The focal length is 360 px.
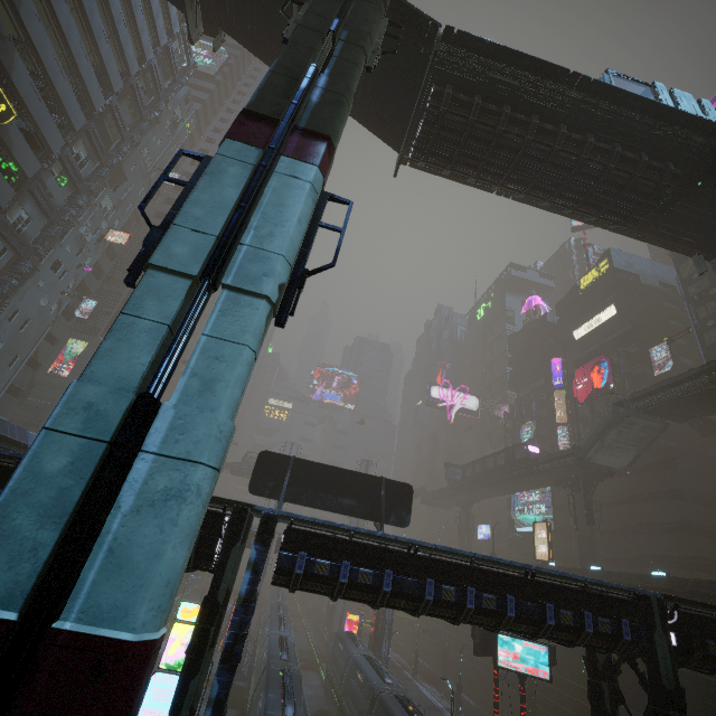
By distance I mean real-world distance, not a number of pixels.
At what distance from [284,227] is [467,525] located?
6249 cm

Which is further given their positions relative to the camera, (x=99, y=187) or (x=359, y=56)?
(x=99, y=187)

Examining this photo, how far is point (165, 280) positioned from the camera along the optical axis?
5.56 meters

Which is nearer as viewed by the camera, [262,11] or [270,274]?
[270,274]

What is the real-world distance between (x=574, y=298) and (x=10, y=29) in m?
67.1

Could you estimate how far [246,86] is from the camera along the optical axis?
65.9 metres

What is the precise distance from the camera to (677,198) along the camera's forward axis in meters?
16.3

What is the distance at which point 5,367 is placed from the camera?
31.0 m

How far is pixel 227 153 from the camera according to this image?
7027 mm

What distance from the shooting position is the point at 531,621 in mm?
11367

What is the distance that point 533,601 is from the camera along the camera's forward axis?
39.3 ft

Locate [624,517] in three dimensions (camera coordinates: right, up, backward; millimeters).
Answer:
(29277, -17492, -39281)

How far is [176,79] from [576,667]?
2741 inches

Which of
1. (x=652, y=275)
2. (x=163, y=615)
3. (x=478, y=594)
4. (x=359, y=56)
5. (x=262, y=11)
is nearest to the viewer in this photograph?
(x=163, y=615)

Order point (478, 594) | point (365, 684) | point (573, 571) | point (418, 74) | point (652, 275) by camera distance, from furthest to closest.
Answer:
1. point (652, 275)
2. point (573, 571)
3. point (365, 684)
4. point (418, 74)
5. point (478, 594)

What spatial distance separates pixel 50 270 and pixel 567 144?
4137cm

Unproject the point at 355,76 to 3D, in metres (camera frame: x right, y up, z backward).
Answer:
(-0.07, 7.48, -9.52)

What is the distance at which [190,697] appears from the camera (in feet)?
28.9

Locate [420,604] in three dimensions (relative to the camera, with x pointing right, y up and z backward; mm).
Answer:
(1898, -7542, -10945)

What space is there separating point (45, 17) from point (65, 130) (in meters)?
6.57

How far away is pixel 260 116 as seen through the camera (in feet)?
25.2

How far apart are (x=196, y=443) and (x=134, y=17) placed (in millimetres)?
44154

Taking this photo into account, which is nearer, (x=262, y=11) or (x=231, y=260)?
(x=231, y=260)
